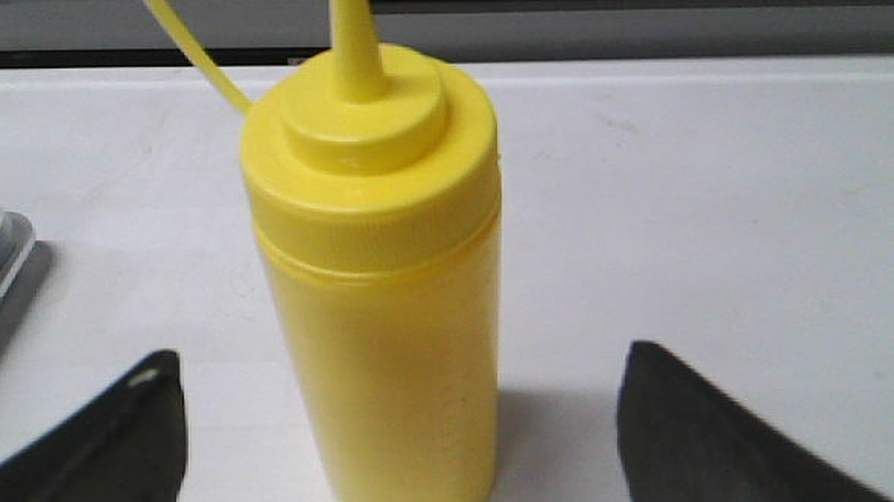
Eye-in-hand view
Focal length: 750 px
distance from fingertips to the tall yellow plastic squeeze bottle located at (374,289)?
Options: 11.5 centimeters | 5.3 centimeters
5.3 centimeters
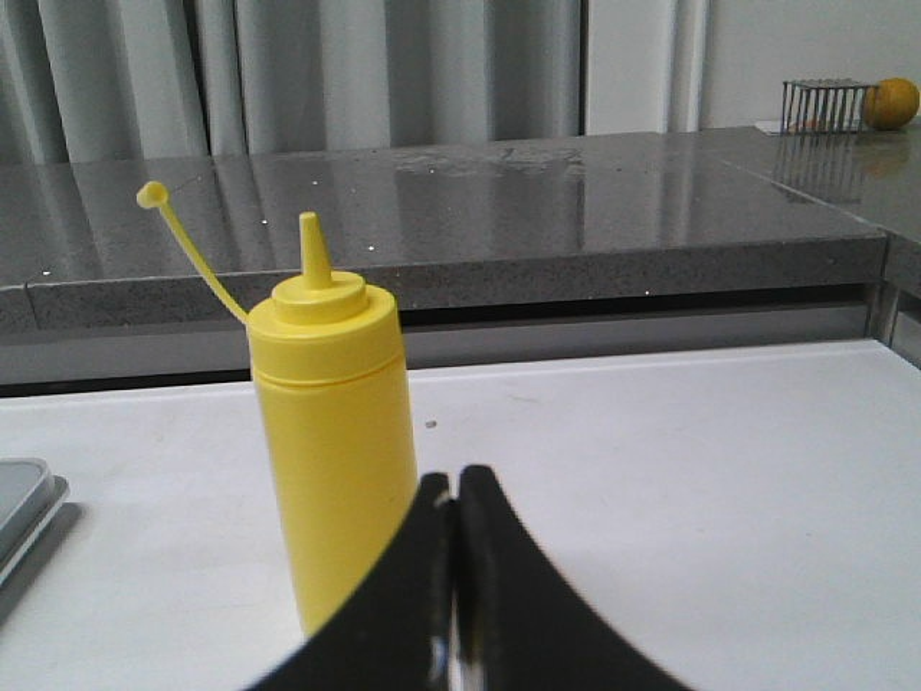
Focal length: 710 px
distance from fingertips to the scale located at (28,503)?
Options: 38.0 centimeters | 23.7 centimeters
38.0 centimeters
